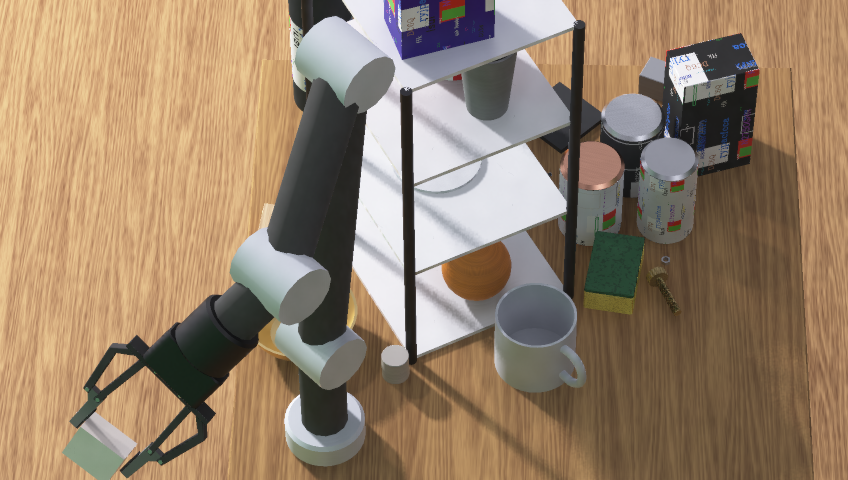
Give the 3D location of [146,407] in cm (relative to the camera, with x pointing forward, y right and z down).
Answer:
(458.4, -38.7, 23.4)

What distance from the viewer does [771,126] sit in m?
3.943

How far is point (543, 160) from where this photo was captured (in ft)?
12.835

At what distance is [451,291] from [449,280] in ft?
0.150

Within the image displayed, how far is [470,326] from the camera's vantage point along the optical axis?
3749 mm

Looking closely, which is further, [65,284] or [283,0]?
[283,0]

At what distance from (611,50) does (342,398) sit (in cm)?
154.0

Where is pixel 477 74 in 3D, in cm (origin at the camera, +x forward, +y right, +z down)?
(347.9, 5.7, -17.5)

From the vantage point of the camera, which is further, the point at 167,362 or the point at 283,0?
the point at 283,0

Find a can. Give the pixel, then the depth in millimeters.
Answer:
(667,190), 3749 millimeters

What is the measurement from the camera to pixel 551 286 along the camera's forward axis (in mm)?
3685

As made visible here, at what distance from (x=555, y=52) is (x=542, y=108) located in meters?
1.454

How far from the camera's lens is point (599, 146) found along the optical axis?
3.780 m

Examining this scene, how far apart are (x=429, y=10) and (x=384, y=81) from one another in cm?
15.0

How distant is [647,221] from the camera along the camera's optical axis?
12.486ft

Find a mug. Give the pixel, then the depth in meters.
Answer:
(537, 339), 3.738 meters

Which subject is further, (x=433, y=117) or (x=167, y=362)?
(x=433, y=117)

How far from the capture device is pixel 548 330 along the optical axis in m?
3.746

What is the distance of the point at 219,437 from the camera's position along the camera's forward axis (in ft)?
14.930
